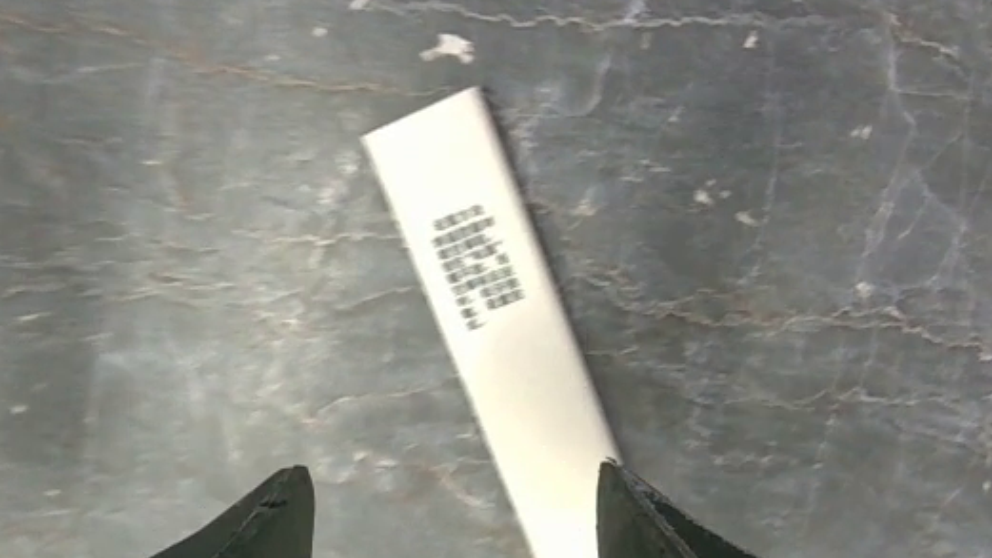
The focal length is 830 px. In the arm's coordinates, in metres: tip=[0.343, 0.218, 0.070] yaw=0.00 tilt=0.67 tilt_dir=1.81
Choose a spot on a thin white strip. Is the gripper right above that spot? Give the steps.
Thin white strip: at (505, 339)
Where the gripper would land: (496, 406)
Error right in the picture ~ 0.003 m
Error up in the picture ~ 0.017 m
Picture right, in the arm's axes = (cos(yaw), sin(yaw)) = (cos(0.00), sin(0.00)) = (1.000, 0.000)
Picture up, in the arm's axes = (-sin(yaw), cos(yaw)) = (0.000, 1.000)
Move = error right * picture right + error up * picture up = 0.003 * (1.000, 0.000) + 0.017 * (0.000, 1.000) = (0.003, 0.017) m
Target = tip + move = (0.343, 0.218) + (0.003, 0.017) = (0.346, 0.235) m
Length of the move = sqrt(0.003**2 + 0.017**2) = 0.017 m
Lined up (within 0.02 m)? 0.017 < 0.02, so yes
